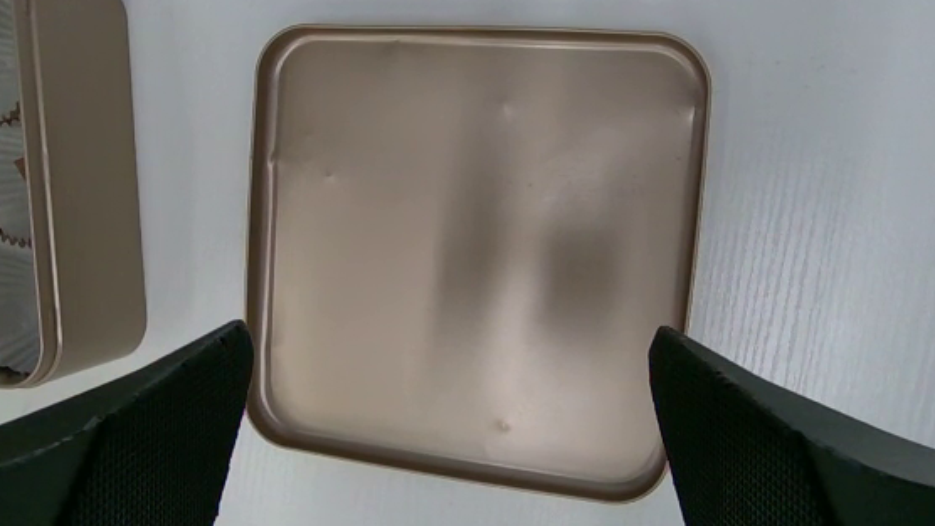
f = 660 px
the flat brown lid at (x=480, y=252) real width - 19.0 centimeters.
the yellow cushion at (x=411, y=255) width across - Not found.
